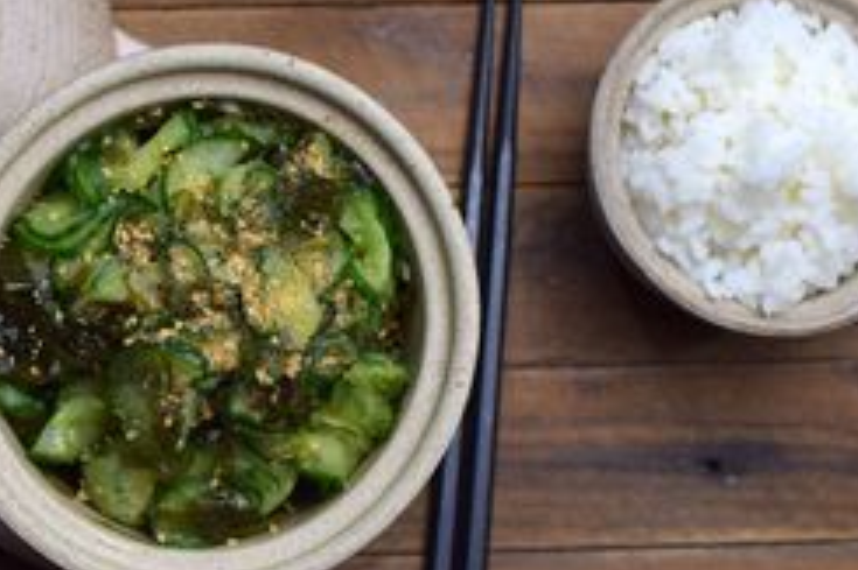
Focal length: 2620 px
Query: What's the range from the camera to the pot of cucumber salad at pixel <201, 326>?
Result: approx. 65.8 cm
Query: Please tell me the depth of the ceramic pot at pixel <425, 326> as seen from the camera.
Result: approx. 65.9 cm
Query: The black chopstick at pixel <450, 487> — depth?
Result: approx. 75.7 cm
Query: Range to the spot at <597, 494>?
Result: approx. 76.9 cm
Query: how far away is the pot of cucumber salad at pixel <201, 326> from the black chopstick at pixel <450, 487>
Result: approx. 13.1 cm
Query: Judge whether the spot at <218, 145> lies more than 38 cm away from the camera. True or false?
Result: true
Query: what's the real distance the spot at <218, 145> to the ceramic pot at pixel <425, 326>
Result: approx. 7.1 cm
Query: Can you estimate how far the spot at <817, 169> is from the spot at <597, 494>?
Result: approx. 11.6 cm
